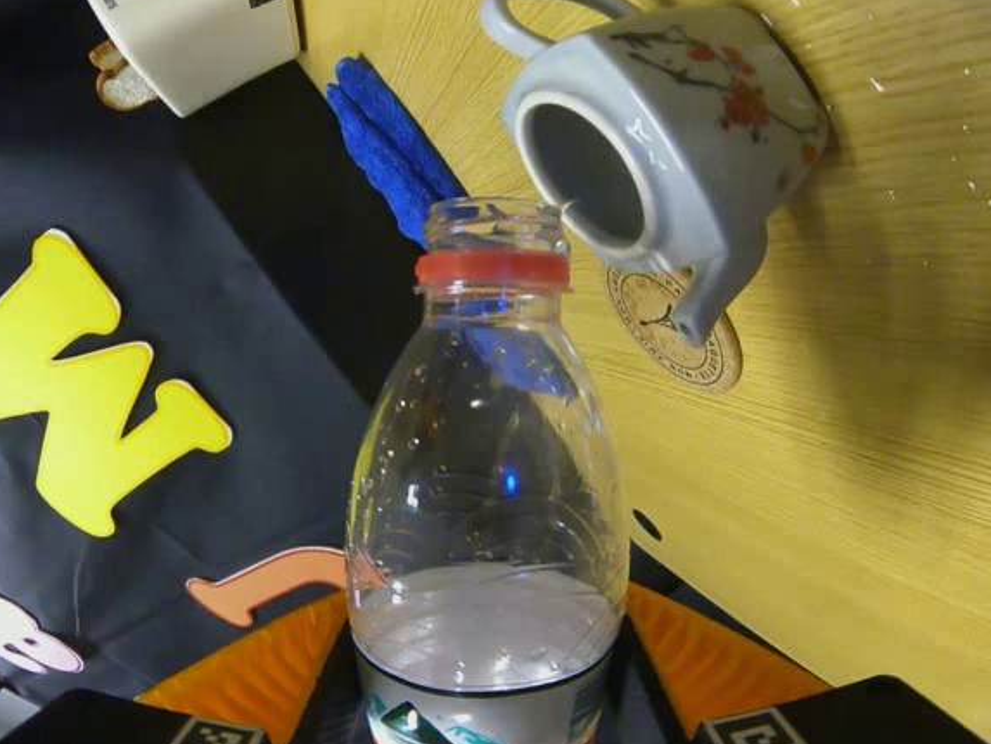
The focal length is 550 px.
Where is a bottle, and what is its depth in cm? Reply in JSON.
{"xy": [488, 551], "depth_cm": 9.1}
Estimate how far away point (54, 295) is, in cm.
52.9
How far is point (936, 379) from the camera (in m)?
0.12
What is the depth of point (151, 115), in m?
0.52
